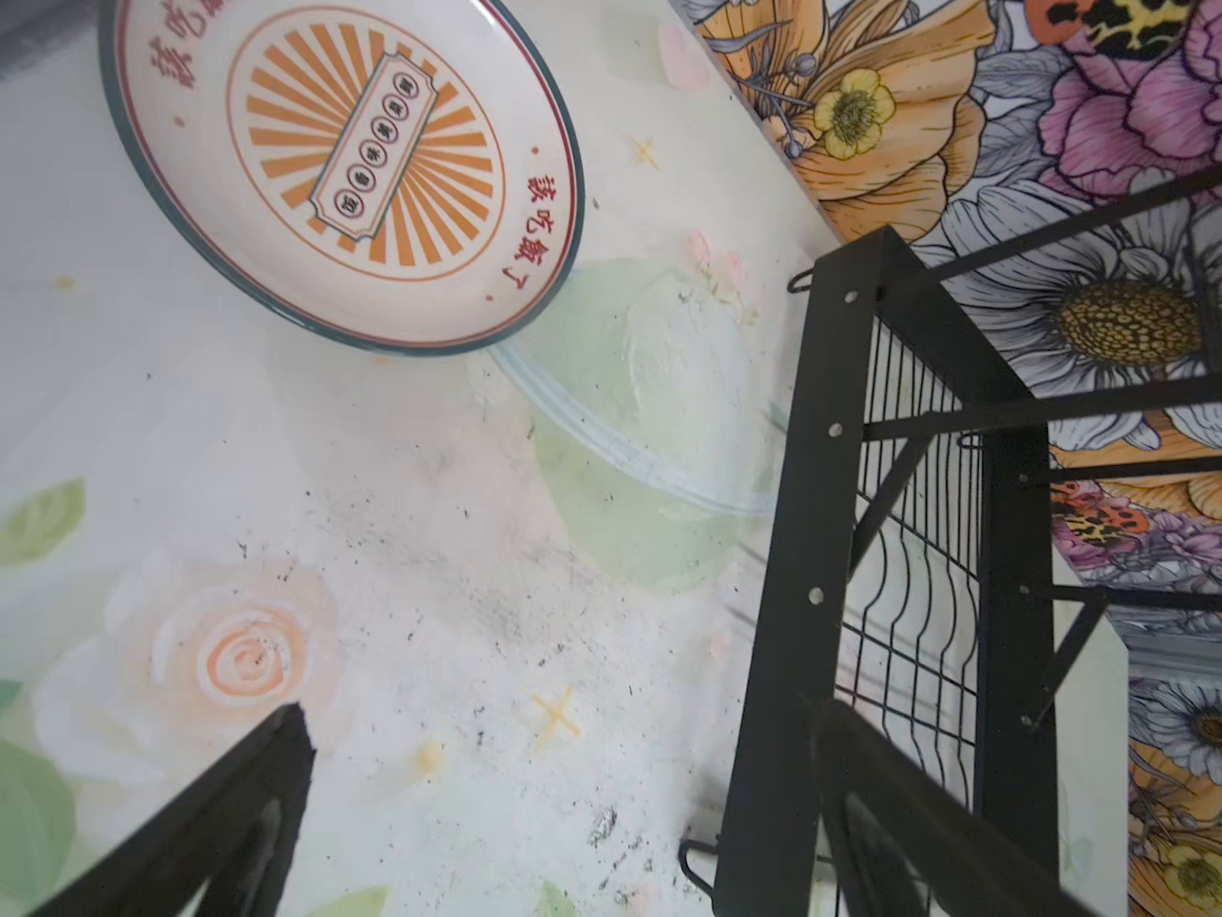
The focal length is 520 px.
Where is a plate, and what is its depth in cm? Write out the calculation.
Location: (351, 147)
Edges: (141, 176), (582, 176)
Apparent size = 582 - 141 = 441 px
Actual size ~ 19.4 cm
Distance = focal length * actual size / apparent size = 520 * 19.4 / 441 = 22.9 cm
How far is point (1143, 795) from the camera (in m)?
0.671
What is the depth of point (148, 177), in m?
0.179
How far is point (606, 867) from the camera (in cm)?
25.5
